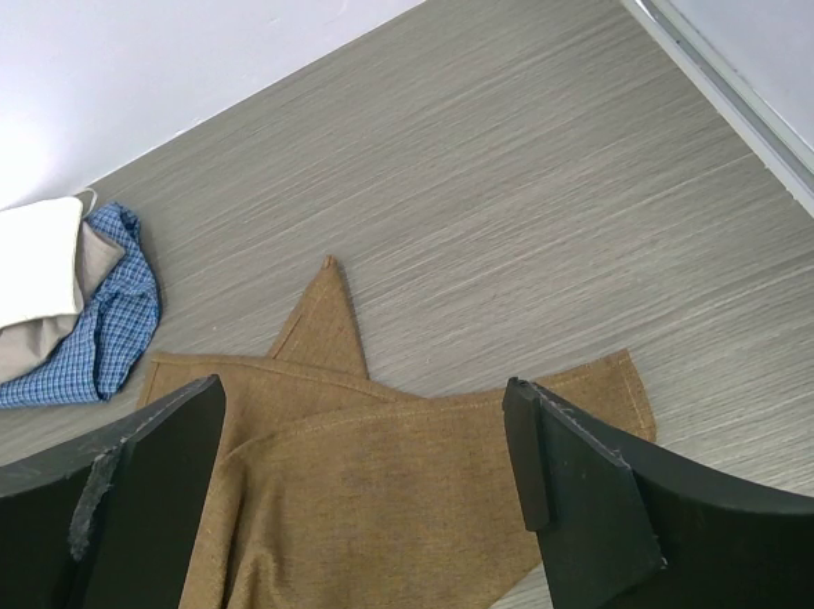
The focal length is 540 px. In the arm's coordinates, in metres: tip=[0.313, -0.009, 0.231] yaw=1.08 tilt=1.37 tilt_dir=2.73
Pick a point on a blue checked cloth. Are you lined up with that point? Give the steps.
Blue checked cloth: at (87, 369)
Spot straight below the gripper: (500, 514)
Error right in the picture ≈ -0.334 m
Error up in the picture ≈ 0.131 m
Picture right, in the arm's axes = (cos(yaw), sin(yaw)) = (cos(1.08), sin(1.08)) = (0.471, 0.882)
Picture up, in the arm's axes = (-sin(yaw), cos(yaw)) = (-0.882, 0.471)
Move = error right * picture right + error up * picture up = -0.334 * (0.471, 0.882) + 0.131 * (-0.882, 0.471) = (-0.273, -0.233) m
Target = tip + move = (0.313, -0.009) + (-0.273, -0.233) = (0.040, -0.242) m
Distance to move = sqrt((-0.273)^2 + (-0.233)^2) = 0.359 m
Lined up (within 0.02 m)? 0.359 >= 0.02, so no
